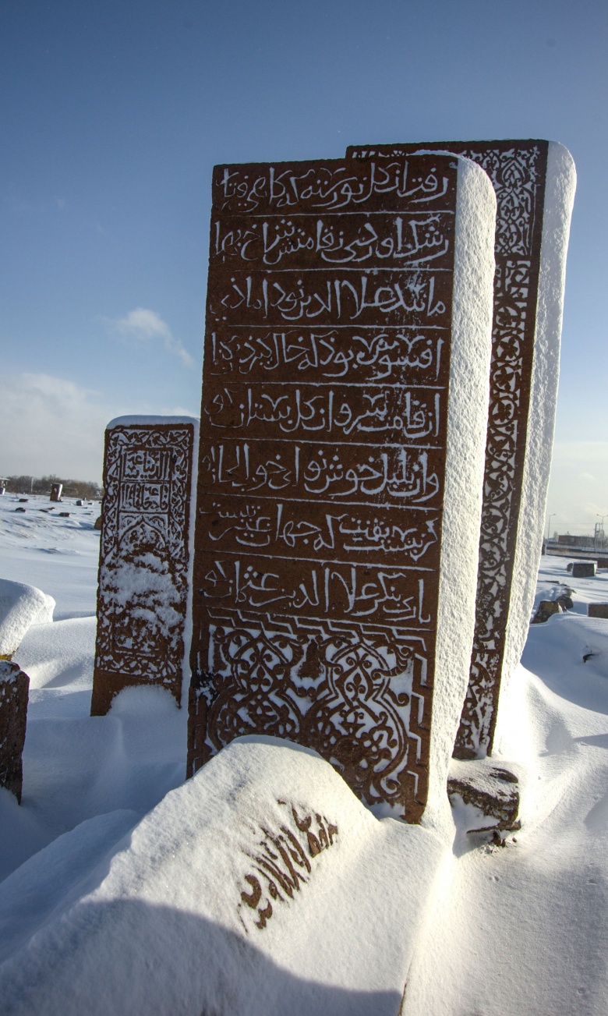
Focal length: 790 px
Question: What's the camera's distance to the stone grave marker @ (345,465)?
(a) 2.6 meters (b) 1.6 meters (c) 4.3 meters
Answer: a

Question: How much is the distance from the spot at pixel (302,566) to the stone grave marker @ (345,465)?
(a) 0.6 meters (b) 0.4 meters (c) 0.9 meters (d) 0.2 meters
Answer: b

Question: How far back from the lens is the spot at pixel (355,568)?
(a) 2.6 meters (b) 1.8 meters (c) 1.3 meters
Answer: a

